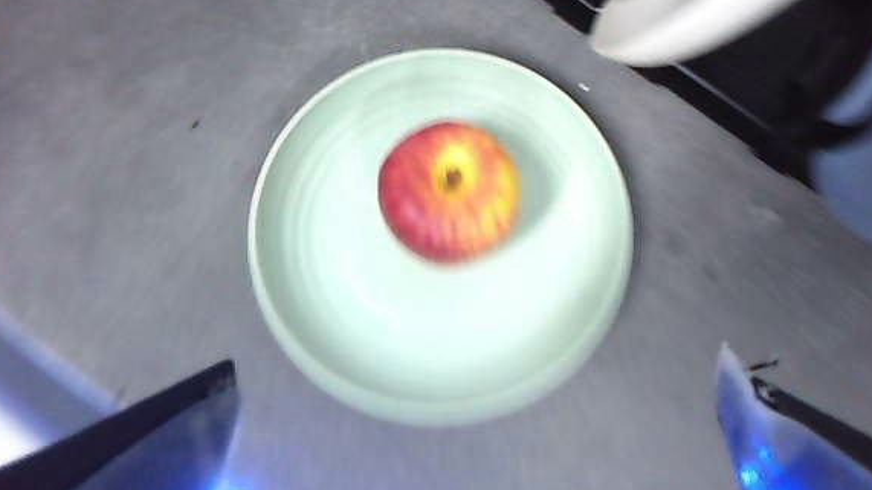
(1) Quick one: depth of the green plate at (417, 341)?
Solution: 374mm
(2) How far do the fingertips need to slide left or right to match up with the green plate?
Solution: left 36mm
(3) Tell me how far into the scene the apple sits, measured from the camera.
Solution: 316mm
(4) Say whether the apple is left of the gripper.
Solution: yes
